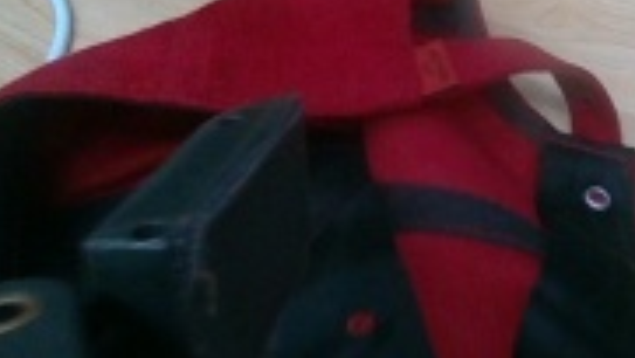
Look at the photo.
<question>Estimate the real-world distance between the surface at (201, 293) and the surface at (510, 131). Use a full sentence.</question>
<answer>The estimated distance from the surface at (510, 131) to the surface at (201, 293) is 7 inches.</answer>
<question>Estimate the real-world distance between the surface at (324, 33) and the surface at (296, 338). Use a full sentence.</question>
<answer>The estimated distance from the surface at (296, 338) to the surface at (324, 33) is 4 inches.</answer>
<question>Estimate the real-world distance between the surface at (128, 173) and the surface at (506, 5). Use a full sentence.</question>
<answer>The estimated distance from the surface at (506, 5) to the surface at (128, 173) is 6 inches.</answer>
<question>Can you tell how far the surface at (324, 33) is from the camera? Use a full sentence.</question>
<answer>From the look of it, the surface at (324, 33) is 9 inches from the camera.</answer>
